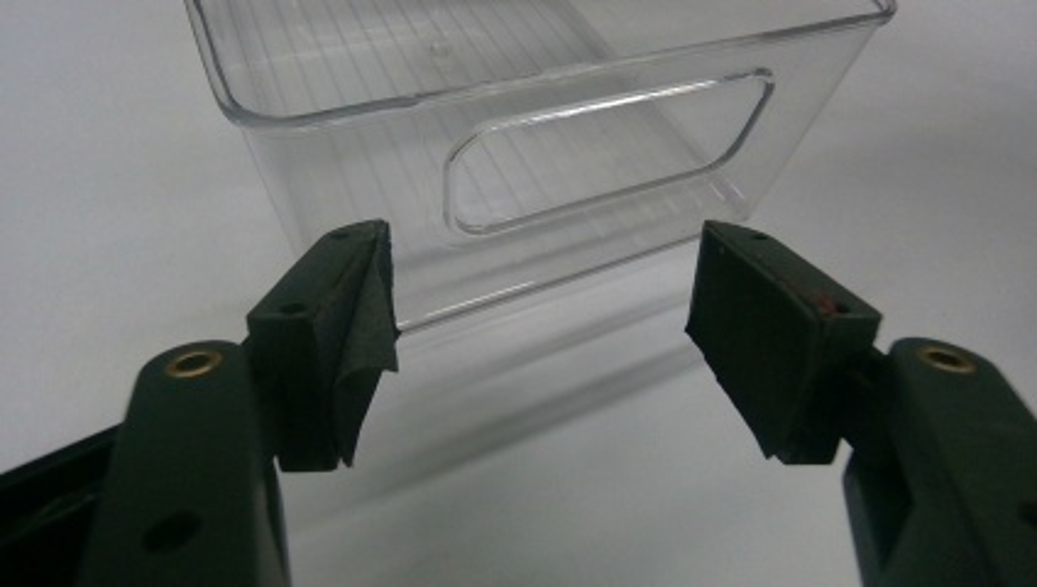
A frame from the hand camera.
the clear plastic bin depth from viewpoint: 8 in
